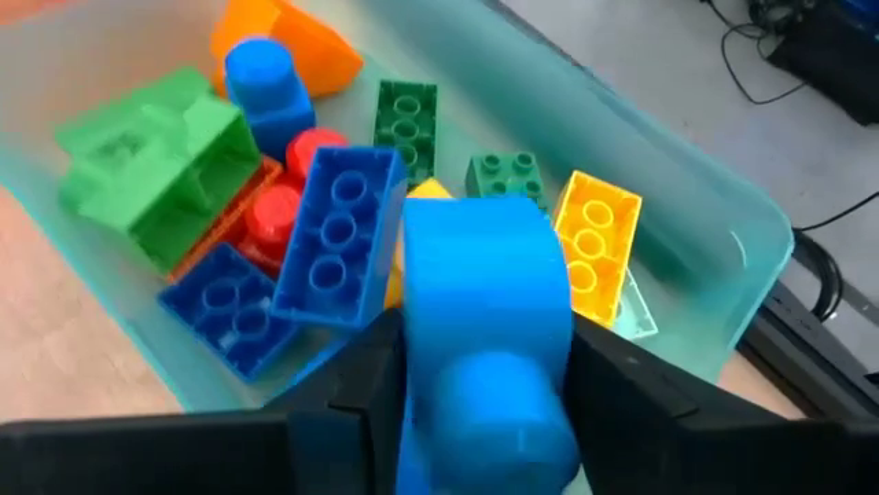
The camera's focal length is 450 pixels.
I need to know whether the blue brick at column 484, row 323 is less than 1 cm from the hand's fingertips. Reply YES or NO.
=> NO
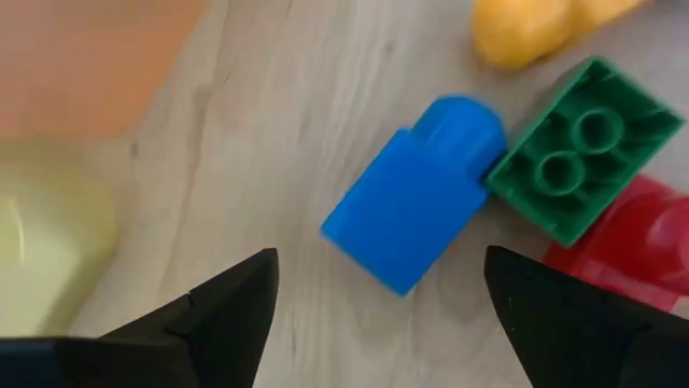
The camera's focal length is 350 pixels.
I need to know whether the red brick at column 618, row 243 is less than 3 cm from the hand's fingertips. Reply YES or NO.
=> NO
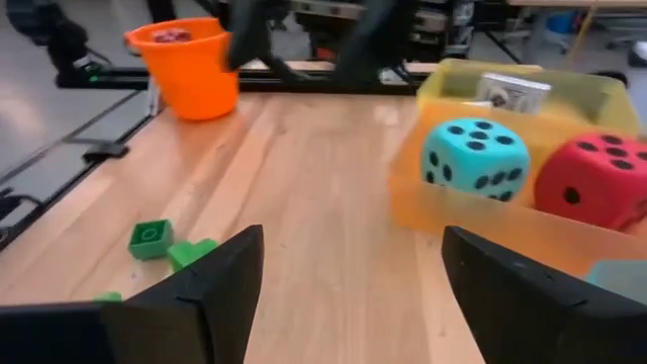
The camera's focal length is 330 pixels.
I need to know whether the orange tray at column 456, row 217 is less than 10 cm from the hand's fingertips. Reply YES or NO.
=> NO
